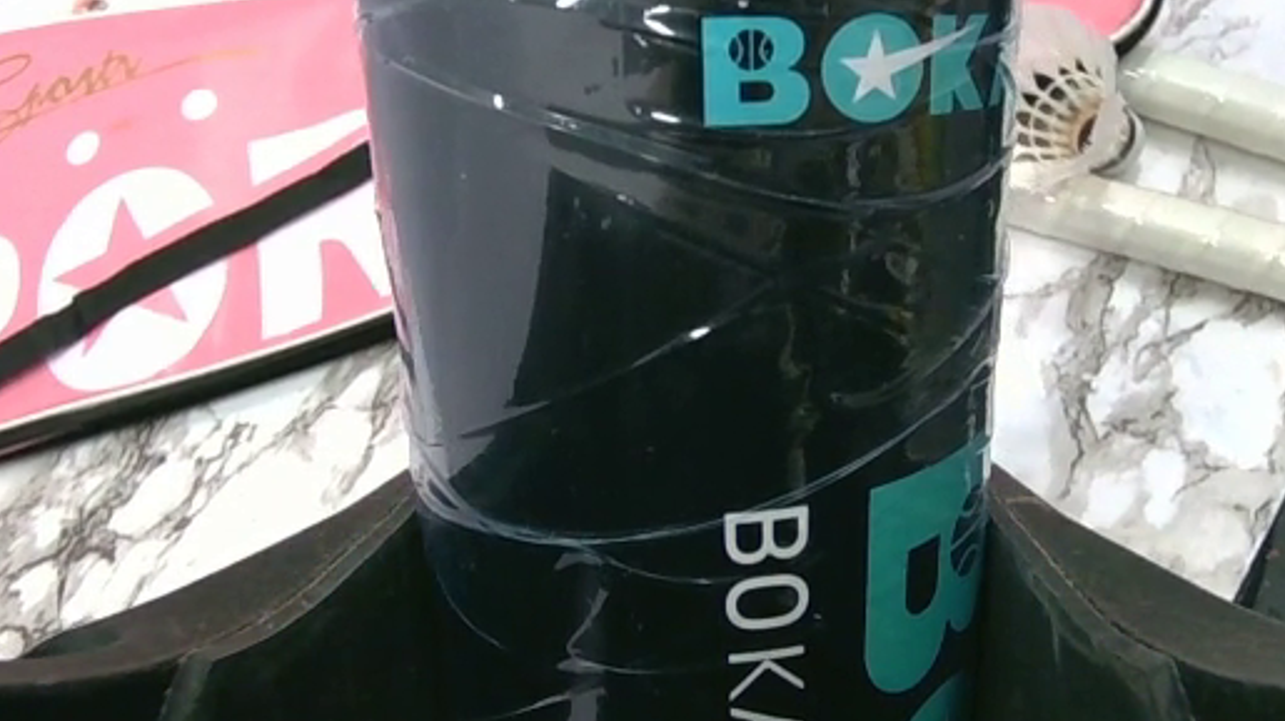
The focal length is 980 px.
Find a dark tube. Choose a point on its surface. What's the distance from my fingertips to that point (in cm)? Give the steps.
Where the fingertips would meet: at (715, 464), depth ≈ 14.9 cm
Dark tube: at (679, 230), depth ≈ 7.8 cm
Forward = object depth − fingertip depth = 7.8 − 14.9 = -7.1 cm
Right of the fingertips ≈ 0.0 cm
Down from the fingertips ≈ -2.8 cm
Total distance = √(forward² + right² + down²) = √((-7.1)² + 0.0² + (-2.8)²) = 7.6 cm
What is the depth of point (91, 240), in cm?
43.4
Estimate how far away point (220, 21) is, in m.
0.47
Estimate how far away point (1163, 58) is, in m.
0.37
